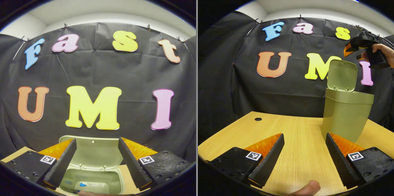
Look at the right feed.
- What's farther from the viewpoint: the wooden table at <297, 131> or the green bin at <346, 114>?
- From the camera's viewpoint, the farther of the wooden table at <297, 131> and the green bin at <346, 114> is the wooden table.
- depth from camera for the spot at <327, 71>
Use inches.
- The estimated depth of the spot at <327, 71> from the camera is 27.5 in.
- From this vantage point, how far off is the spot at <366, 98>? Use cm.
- The spot at <366, 98> sits 23.2 cm from the camera.
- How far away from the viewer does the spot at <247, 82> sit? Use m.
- From the viewpoint of this photo, the spot at <247, 82> is 0.655 m away.
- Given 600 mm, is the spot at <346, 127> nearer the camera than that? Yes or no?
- yes
